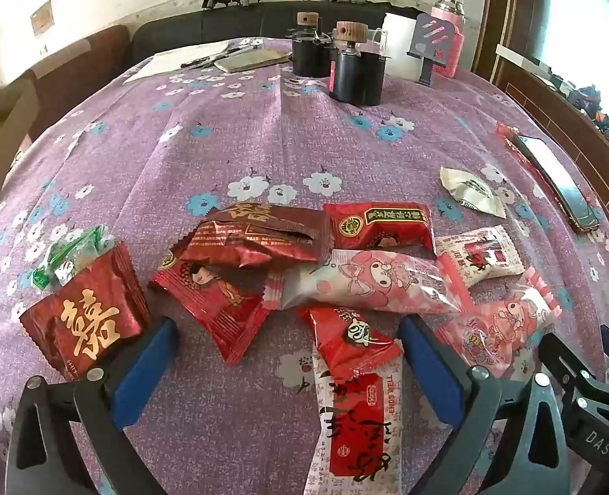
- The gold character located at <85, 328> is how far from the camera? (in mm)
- 79mm
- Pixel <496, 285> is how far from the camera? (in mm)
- 124mm
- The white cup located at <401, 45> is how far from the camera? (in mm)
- 261mm
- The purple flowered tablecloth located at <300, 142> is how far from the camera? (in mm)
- 187mm
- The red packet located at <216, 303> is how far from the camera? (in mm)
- 100mm
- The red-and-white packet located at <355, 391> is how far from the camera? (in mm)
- 84mm
